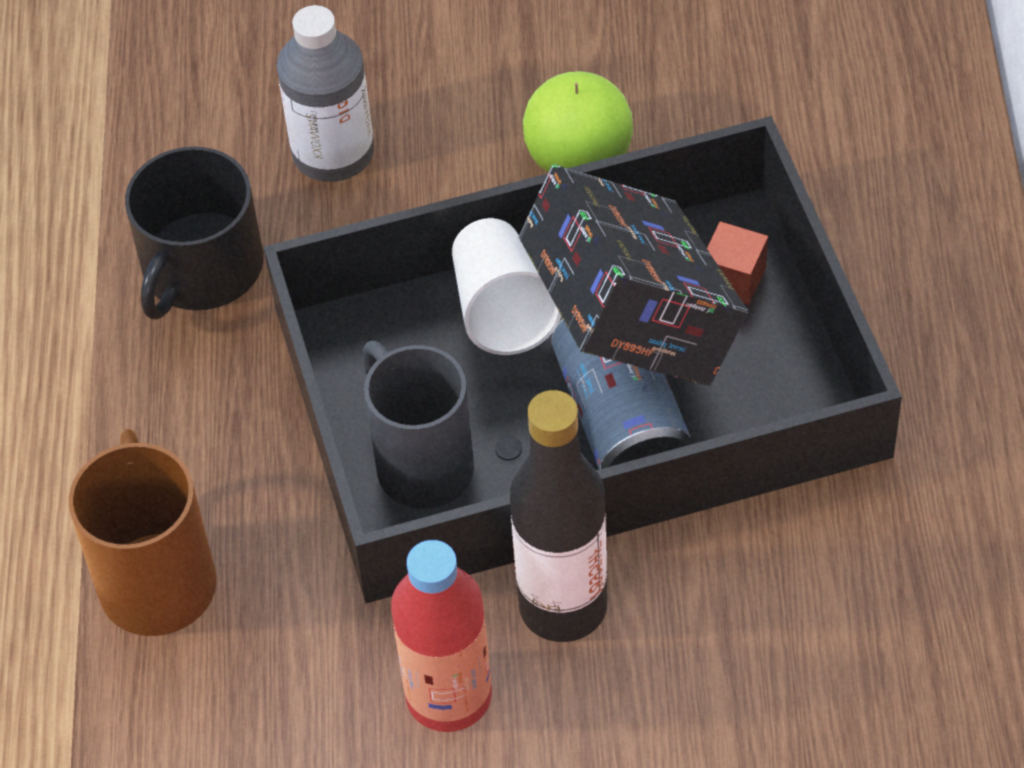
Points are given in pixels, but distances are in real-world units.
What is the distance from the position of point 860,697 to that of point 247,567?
42.4cm

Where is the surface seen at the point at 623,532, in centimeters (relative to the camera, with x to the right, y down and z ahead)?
(7.6, 10.2, 184.1)

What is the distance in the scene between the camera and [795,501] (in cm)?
184.9

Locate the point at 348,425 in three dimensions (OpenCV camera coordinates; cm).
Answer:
(-11.5, 2.9, 189.8)

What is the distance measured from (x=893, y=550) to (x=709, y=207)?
319mm

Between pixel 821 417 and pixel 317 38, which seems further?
pixel 317 38

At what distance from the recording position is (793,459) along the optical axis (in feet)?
6.000

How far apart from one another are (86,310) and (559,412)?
60.29 inches

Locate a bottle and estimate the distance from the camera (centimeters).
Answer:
(441, 640), 166.2 centimeters

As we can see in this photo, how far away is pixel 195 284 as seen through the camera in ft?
6.362

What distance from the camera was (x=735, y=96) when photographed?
205.9cm

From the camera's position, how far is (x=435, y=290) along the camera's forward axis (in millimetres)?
1962

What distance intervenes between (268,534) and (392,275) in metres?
0.226

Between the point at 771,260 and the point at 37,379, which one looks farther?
the point at 37,379

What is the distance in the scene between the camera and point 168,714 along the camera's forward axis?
69.91 inches

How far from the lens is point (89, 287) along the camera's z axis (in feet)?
10.100

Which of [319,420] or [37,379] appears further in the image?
[37,379]

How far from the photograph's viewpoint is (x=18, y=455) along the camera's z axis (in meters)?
2.950
